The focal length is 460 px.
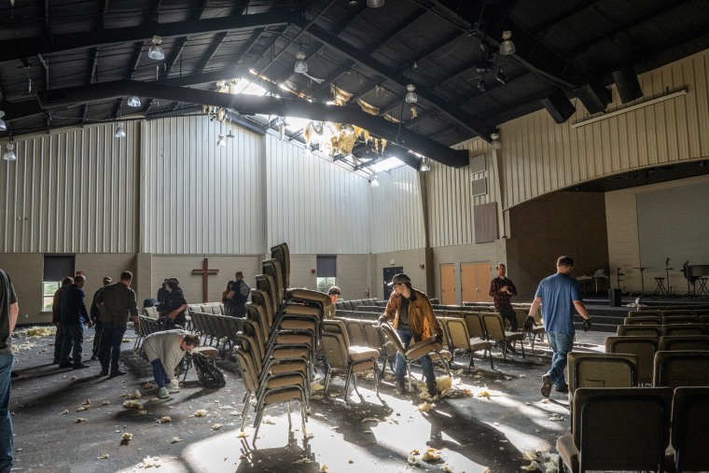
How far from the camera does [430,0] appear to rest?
8969 mm

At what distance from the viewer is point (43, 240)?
1680 cm

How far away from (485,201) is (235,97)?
348 inches

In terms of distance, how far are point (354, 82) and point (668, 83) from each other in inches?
327

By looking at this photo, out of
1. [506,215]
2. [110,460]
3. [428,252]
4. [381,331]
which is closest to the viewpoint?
[110,460]

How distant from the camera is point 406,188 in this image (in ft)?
65.1

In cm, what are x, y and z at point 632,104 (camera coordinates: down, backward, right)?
(-312, -1090, 660)

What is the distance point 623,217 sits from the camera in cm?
1794

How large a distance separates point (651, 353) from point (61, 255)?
18.8 meters

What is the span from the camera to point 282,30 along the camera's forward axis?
43.9ft

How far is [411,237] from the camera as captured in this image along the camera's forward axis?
1964cm

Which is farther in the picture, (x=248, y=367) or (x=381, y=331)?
(x=381, y=331)

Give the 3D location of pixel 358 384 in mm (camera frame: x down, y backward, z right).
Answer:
(2120, -6566, 60)

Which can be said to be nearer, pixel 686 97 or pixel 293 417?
pixel 293 417

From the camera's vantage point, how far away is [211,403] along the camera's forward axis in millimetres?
5746

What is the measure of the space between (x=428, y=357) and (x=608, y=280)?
1562cm

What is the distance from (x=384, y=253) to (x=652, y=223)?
35.1ft

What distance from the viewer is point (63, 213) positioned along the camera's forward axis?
56.1ft

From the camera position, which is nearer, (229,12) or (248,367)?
(248,367)

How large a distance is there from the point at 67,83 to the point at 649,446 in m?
14.2

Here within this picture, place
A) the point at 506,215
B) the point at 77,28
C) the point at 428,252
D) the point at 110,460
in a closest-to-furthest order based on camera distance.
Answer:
the point at 110,460 < the point at 77,28 < the point at 506,215 < the point at 428,252

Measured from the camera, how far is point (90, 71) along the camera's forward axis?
11750mm

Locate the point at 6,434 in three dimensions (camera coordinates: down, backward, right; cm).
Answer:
(149, -347, -262)
